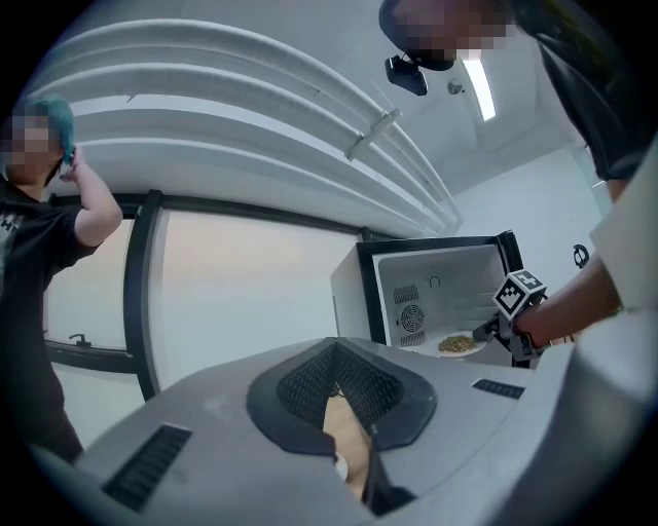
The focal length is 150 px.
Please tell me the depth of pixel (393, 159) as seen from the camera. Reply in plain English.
Relative to the camera, pixel (393, 159) sits at a depth of 968 millimetres.
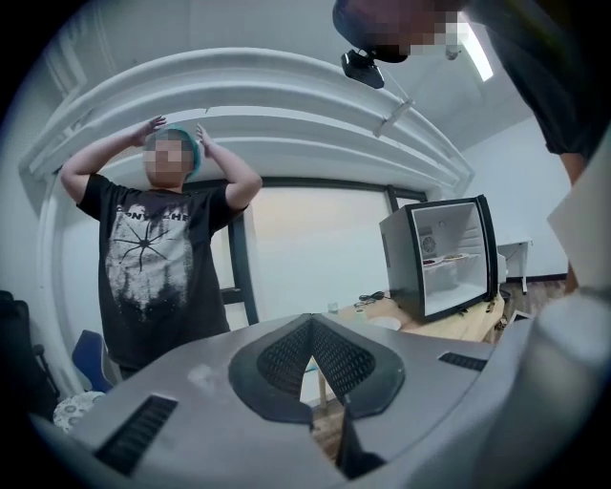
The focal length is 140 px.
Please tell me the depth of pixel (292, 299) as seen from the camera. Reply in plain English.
Relative to the camera, pixel (292, 299) sits at a depth of 1067 millimetres.
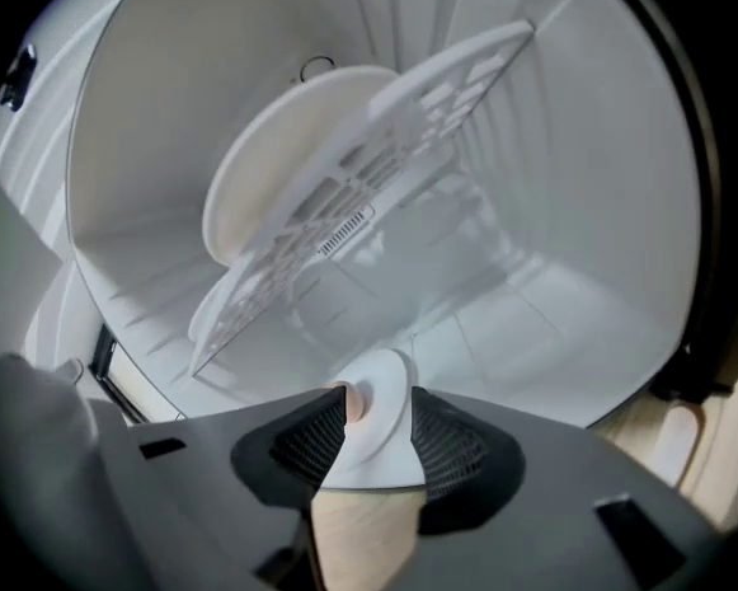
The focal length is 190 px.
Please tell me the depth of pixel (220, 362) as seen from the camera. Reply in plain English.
Relative to the camera, pixel (220, 362) sits at a depth of 195 millimetres.
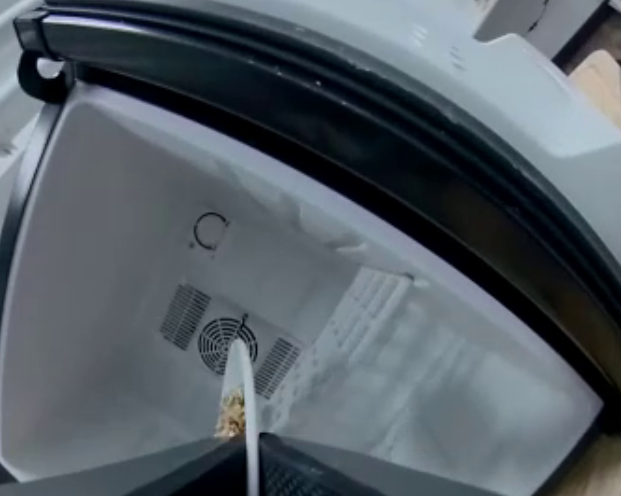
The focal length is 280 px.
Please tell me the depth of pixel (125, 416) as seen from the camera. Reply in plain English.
Relative to the camera, pixel (125, 416) sits at a depth of 304 millimetres.
